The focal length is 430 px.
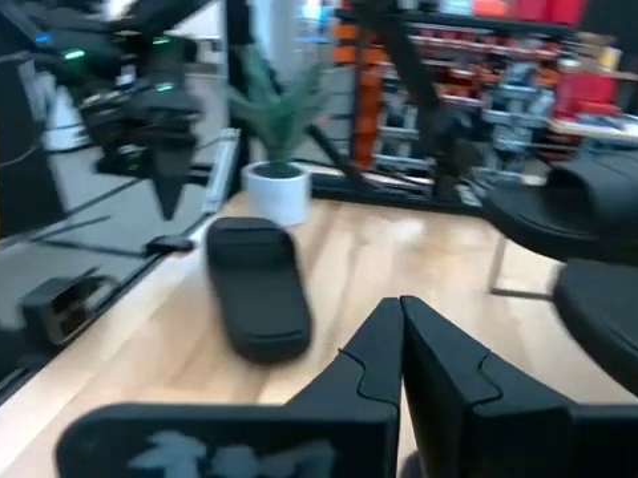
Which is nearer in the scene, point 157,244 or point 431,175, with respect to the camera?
point 157,244

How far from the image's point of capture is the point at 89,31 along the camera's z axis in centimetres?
46.9

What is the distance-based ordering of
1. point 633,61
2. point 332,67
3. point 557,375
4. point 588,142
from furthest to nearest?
1. point 633,61
2. point 332,67
3. point 588,142
4. point 557,375

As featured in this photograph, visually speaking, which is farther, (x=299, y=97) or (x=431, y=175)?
(x=431, y=175)

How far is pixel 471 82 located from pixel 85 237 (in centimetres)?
200.0

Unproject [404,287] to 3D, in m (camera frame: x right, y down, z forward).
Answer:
(0.102, 0.058, 0.503)

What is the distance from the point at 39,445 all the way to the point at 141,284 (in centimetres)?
20.3

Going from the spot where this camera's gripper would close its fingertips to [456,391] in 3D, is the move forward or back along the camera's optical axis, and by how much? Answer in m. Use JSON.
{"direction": "back", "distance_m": 0.048}

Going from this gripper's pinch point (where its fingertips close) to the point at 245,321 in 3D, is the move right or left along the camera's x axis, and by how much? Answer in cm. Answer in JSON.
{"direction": "left", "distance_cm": 8.5}

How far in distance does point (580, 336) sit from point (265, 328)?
26.7 centimetres

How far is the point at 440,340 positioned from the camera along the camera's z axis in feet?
0.25

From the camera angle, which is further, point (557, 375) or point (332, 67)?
point (332, 67)

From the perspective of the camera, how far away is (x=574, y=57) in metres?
1.93

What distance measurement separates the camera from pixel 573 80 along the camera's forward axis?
198.7 cm

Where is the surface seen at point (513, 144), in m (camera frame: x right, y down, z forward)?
(0.931, -0.454, 1.977)

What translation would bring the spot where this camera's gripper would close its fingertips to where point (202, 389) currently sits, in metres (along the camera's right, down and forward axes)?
(-0.114, 0.104, 0.249)

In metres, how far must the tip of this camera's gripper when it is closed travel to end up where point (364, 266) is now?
0.44

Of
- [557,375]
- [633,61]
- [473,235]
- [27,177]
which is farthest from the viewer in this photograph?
[633,61]

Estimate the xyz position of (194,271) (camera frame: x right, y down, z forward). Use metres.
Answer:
(-0.145, 0.038, 0.521)

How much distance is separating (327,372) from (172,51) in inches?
20.41

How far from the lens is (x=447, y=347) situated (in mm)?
73

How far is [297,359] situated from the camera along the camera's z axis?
389 mm

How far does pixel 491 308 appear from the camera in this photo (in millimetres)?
466

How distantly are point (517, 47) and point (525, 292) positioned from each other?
1773mm

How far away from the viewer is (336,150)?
2.339ft

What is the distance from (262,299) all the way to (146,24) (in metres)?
0.32

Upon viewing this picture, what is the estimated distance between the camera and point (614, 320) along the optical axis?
163mm
